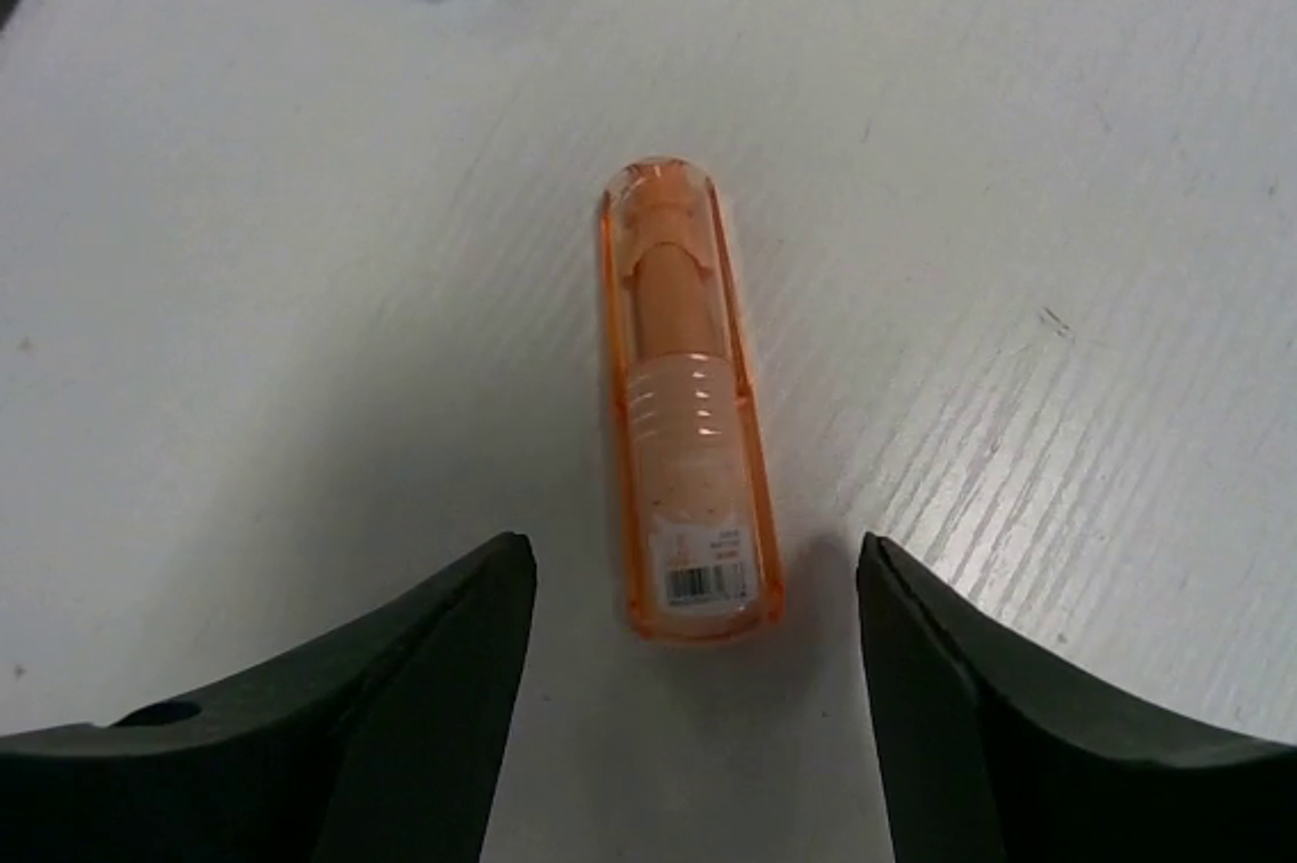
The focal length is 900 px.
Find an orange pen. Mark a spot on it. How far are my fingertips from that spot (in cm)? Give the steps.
Where the fingertips would meet: at (693, 558), depth ≈ 14.9 cm
Orange pen: at (702, 560), depth ≈ 14.9 cm
Forward = object depth − fingertip depth = 14.9 − 14.9 = 0.0 cm
Right of the fingertips ≈ 0.1 cm
Down from the fingertips ≈ 0.0 cm
Distance = √(forward² + right² + down²) = √(0.0² + 0.1² + 0.0²) = 0.1 cm
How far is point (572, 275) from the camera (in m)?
0.17
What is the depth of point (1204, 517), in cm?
16.2
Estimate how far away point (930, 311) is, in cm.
16.5
